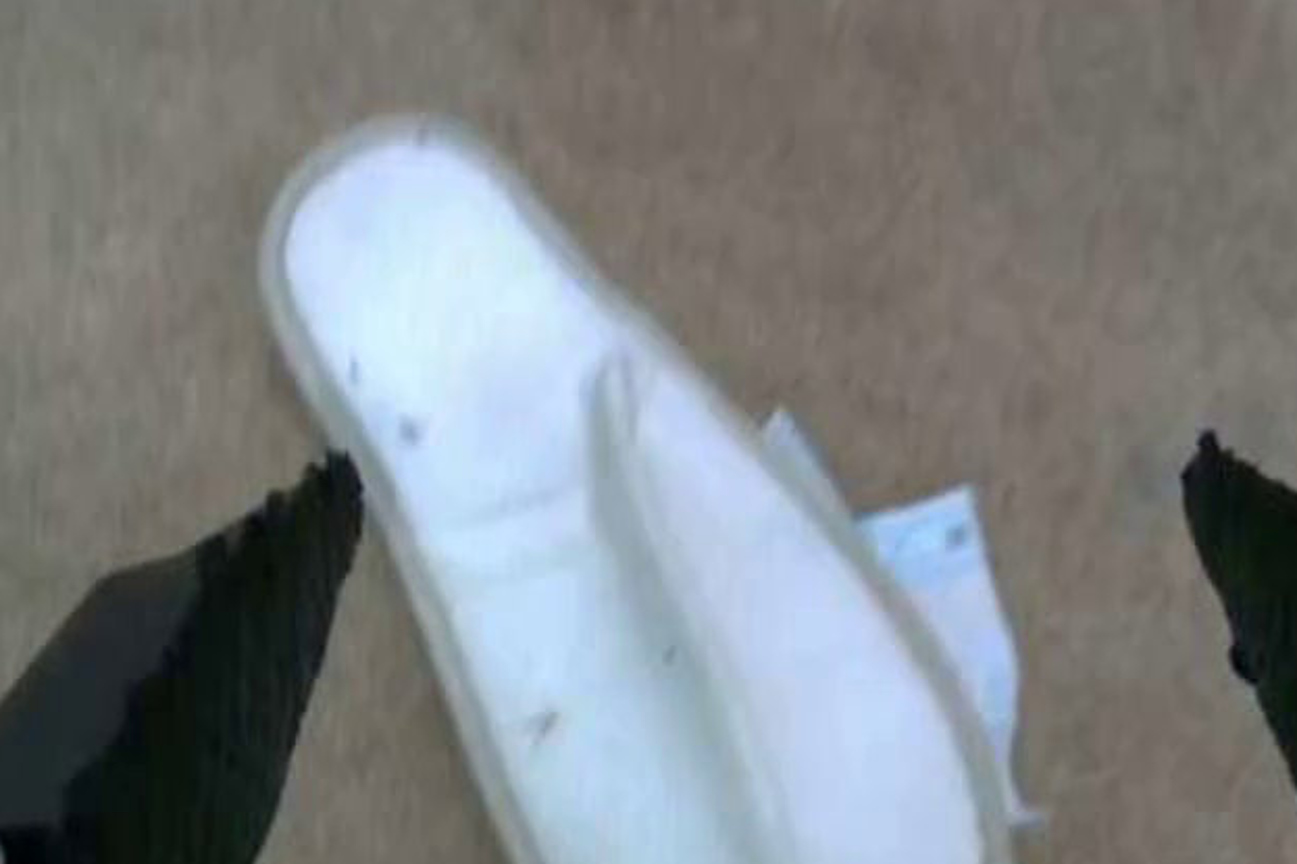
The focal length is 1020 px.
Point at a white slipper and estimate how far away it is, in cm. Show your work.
Location: (631, 619)
Opposite edges: (455, 712), (855, 536)
Size in the image = sqrt((855 - 455)**2 + (712 - 536)**2) = 437 px
Real size ~ 11.6 cm
Distance = focal length * real size / size in the image = 1020 * 11.6 / 437 = 27.1 cm
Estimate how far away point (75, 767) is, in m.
0.075
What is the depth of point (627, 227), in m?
0.348
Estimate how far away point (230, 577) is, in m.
0.097
